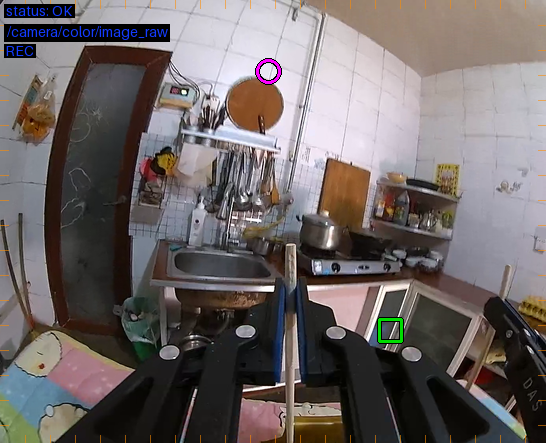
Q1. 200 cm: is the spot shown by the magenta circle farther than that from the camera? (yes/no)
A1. no

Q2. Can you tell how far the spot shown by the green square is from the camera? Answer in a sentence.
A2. From where the picture was taken, the spot shown by the green square is about 144 cm away.

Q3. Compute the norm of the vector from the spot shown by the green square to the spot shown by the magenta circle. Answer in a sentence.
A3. From the spot shown by the green square to the spot shown by the magenta circle it is 195 cm.

